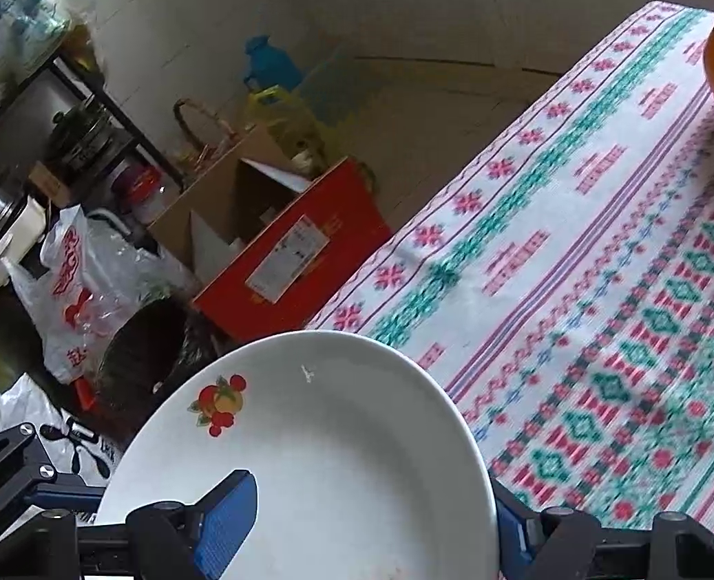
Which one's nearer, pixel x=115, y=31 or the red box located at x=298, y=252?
the red box located at x=298, y=252
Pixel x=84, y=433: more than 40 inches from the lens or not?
nope
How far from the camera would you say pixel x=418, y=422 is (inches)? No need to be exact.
6 inches
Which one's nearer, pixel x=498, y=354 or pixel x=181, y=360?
pixel x=498, y=354
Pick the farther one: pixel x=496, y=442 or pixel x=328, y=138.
pixel x=328, y=138
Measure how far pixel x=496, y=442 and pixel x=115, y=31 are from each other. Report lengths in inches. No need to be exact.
64 inches
